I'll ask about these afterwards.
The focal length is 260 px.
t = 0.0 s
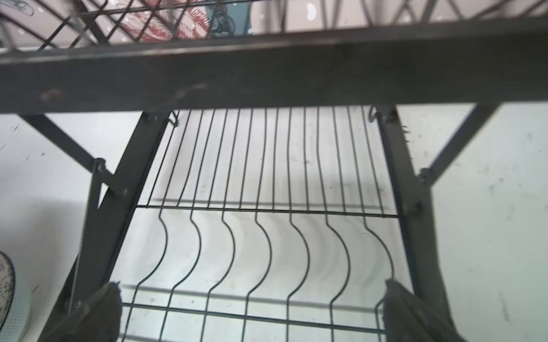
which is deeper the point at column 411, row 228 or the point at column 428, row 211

point at column 411, row 228

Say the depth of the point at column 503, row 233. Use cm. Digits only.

27.7

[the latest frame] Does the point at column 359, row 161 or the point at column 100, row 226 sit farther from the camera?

point at column 359, row 161

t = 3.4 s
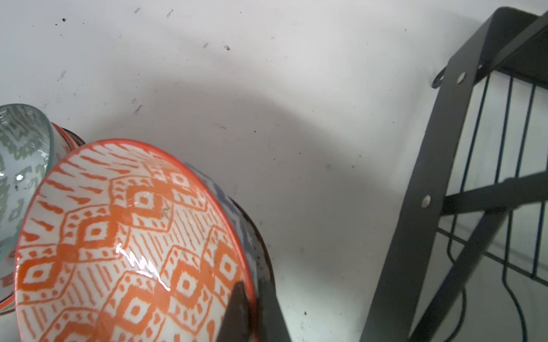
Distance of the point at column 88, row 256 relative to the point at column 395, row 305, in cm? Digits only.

16.6

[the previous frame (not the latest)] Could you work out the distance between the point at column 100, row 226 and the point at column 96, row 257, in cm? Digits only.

2.5

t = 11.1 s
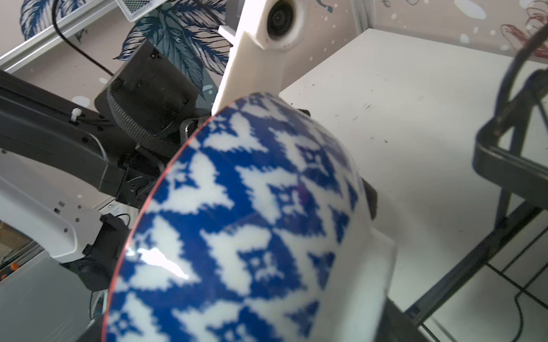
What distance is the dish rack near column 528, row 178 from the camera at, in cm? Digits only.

11.8

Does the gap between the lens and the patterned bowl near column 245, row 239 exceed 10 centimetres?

no

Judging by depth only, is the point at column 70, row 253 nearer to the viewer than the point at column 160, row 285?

no

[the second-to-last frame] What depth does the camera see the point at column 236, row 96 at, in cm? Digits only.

25.2

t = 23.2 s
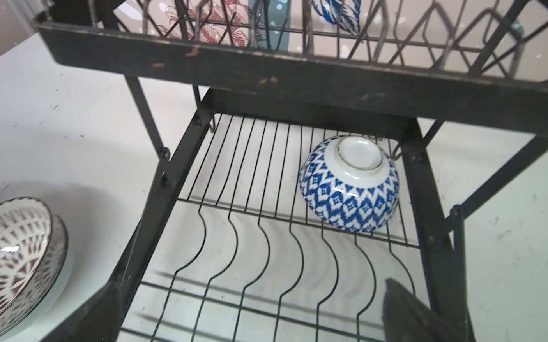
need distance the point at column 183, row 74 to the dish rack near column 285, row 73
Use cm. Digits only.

4.2

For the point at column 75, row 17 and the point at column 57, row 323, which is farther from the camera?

point at column 57, row 323

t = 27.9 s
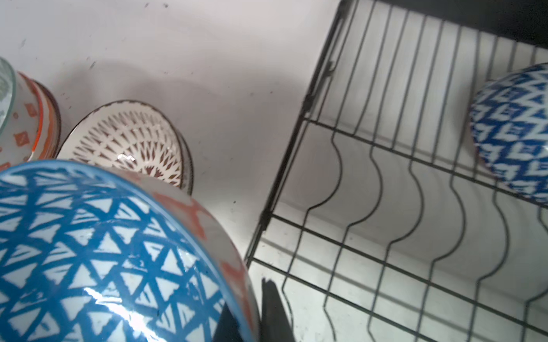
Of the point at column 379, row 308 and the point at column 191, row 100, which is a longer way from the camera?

point at column 191, row 100

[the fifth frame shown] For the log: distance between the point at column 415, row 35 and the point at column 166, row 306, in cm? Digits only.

30.8

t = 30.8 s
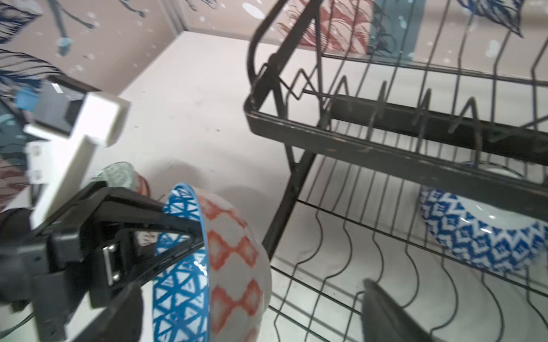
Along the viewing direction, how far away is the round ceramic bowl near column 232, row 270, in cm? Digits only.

12.8

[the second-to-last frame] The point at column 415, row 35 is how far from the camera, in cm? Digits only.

27.1

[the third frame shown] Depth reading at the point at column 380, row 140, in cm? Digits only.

47.6

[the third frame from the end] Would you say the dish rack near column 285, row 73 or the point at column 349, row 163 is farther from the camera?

point at column 349, row 163

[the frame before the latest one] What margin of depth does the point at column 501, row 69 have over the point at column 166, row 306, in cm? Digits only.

14.2

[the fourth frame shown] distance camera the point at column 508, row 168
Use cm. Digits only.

18.9

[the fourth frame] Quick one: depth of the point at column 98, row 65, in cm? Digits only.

10.5

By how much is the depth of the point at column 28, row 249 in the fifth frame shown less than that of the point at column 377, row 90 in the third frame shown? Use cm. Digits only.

45.6

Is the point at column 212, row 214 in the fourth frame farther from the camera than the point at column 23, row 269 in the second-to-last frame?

yes

